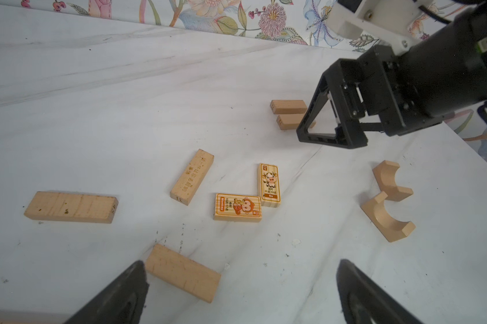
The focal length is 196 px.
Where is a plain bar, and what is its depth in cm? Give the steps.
Position in the image: (184, 273)
Edges: (148, 255), (216, 290)
Span in pixels = √((216 − 148)² + (290 − 255)²) = 76 px
Real span ≈ 7.5 cm
Distance = focal length × real span ÷ span in pixels = 196 × 7.5 ÷ 76 = 19.3 cm
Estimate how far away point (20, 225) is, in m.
0.198
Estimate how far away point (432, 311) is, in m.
0.246
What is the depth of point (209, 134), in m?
0.324
